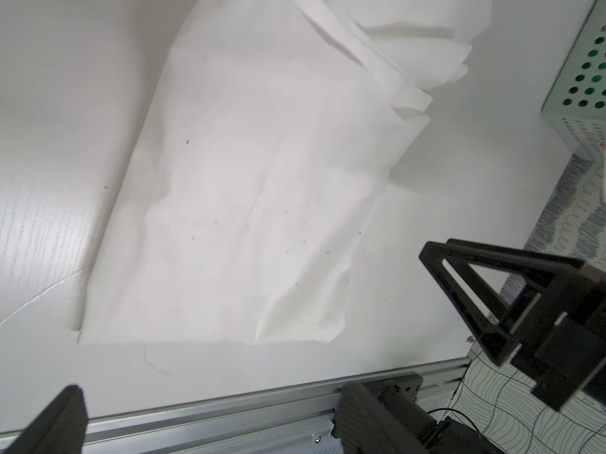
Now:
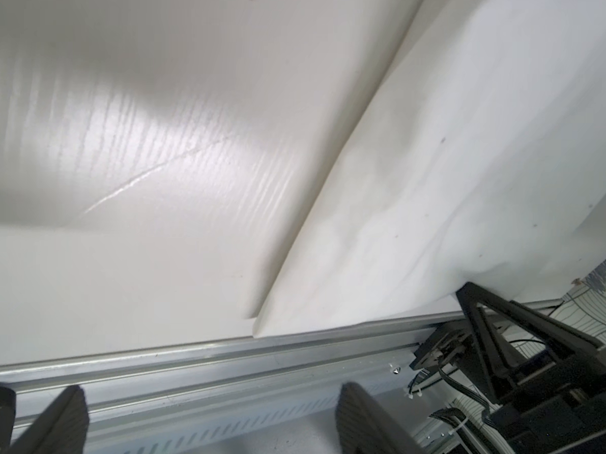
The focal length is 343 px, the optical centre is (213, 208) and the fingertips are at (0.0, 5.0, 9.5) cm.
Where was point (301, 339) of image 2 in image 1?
[216, 407]
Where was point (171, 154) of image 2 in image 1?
[69, 271]
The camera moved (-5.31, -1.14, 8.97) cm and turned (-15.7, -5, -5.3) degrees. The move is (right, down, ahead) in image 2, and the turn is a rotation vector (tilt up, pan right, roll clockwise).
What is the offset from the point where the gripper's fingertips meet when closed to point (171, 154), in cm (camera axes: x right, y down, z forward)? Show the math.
In image 1: (69, 271)
Lens distortion: small
Without the rotation = (69, 271) rotated by (15.7, 5, 5.3) degrees = (103, 164)
Shift in x = 103 − 171 = -68 px
Pixels from centre = 103 − 213 = -110 px
Depth = (focal length × move right − pixels from centre × move ahead) / shift = (343 × (-5.31) − (-110) × 8.97) / (-68) = (-1821.33 − (-986.7)) / (-68) = -834.63 / (-68) = 12.3 cm
Right of the camera = (x − centre x) × depth / focal length = (171 − 213) × 12.3 / 343 = -1.5 cm
Down from the camera = (y − centre y) × depth / focal length = (154 − 208) × 12.3 / 343 = -1.9 cm
From the fingertips = (right, down, depth) − fingertips = (-1.5, -1.9, 12.3) − (0.0, 5.0, 9.5) = (-1.5, -6.9, 2.8) cm
Between the fingers? no
